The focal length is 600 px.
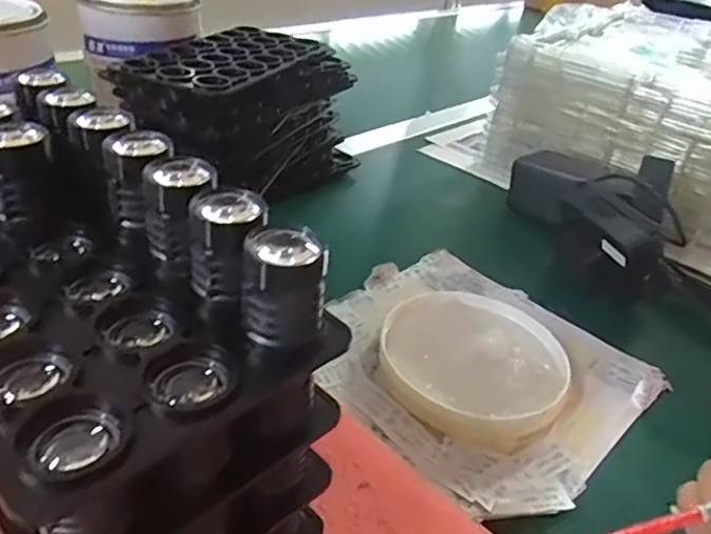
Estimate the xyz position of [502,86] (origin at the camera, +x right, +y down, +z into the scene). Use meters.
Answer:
(0.152, -0.186, 0.620)

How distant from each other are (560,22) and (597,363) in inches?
48.25

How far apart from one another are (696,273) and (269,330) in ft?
1.618

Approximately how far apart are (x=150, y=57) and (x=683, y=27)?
64.6cm

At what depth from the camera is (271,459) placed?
19.1cm

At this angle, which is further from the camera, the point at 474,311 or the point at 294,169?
the point at 294,169

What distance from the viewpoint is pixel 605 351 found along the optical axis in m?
0.427

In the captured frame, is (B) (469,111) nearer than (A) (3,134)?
No

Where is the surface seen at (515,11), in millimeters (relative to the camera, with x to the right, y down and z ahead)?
(610, -978, 2292)

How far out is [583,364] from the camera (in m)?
0.416

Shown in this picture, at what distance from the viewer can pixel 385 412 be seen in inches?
14.08

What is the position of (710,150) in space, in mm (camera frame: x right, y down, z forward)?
(307, -100, 520)

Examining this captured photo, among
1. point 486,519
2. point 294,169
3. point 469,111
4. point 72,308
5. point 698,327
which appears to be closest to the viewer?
point 72,308

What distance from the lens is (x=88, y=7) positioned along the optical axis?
0.508 meters

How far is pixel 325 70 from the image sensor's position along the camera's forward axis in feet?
1.776

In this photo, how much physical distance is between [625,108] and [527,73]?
0.321 feet

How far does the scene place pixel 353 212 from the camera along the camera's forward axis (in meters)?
0.640

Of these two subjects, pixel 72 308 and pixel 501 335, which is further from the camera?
pixel 501 335

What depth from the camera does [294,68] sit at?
0.518m

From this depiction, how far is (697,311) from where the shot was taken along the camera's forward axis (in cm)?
46.8

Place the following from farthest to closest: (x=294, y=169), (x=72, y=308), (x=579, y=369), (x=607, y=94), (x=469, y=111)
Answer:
(x=469, y=111) → (x=294, y=169) → (x=607, y=94) → (x=579, y=369) → (x=72, y=308)

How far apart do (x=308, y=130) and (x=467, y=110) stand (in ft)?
0.892

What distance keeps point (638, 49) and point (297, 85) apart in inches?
19.74
